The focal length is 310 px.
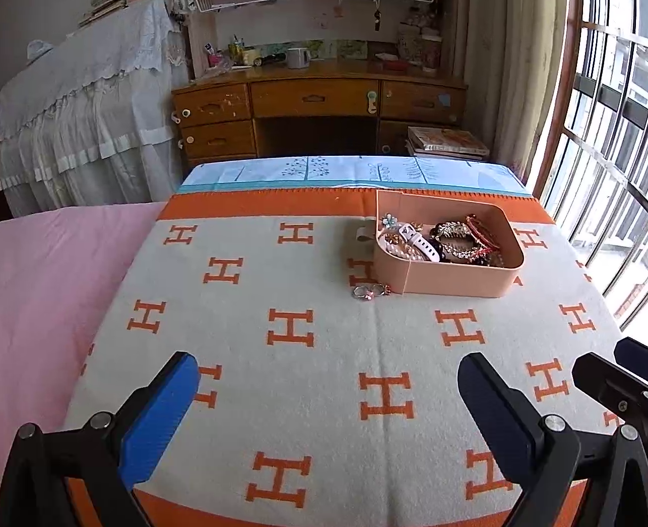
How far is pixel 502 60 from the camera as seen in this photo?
71.7 centimetres

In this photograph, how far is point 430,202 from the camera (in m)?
0.387

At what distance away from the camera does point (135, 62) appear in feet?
3.050

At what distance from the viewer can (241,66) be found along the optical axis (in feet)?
4.071

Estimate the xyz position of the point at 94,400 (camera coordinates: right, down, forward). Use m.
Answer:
(-0.239, 0.141, 0.234)

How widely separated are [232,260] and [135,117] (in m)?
1.096

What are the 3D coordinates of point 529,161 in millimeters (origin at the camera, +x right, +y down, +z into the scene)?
(557, -279, 675)

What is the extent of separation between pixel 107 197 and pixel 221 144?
0.674m

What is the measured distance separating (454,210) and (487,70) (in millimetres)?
869

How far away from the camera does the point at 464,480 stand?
18.4 cm

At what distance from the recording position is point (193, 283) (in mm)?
350

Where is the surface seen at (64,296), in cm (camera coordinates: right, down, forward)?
(-56.6, 7.0, 49.8)

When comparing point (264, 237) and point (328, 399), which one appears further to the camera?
point (264, 237)

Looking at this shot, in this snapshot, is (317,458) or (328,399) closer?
(317,458)

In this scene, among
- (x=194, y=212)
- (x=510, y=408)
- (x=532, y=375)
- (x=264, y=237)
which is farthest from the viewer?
(x=194, y=212)

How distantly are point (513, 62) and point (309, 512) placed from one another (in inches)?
39.74

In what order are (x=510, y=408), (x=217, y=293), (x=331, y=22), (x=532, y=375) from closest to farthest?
(x=510, y=408) < (x=532, y=375) < (x=217, y=293) < (x=331, y=22)

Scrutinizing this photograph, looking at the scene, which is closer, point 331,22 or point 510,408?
point 510,408

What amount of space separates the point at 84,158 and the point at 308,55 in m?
1.127

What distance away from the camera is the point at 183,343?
29.0 centimetres

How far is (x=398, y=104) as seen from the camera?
1.037 metres

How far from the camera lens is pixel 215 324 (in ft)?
1.010

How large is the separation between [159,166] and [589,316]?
1.490 metres
